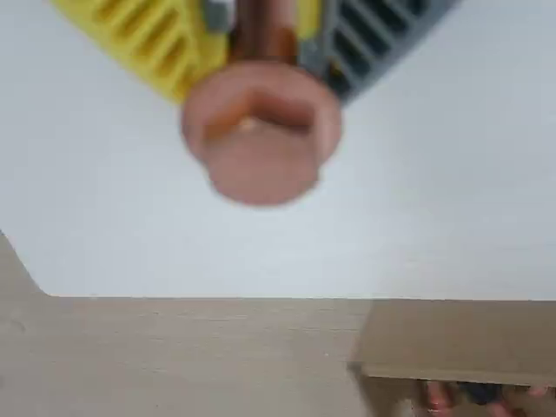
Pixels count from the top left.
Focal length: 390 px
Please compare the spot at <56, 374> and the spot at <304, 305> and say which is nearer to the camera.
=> the spot at <56, 374>
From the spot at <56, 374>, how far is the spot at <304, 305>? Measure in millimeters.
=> approx. 200 mm
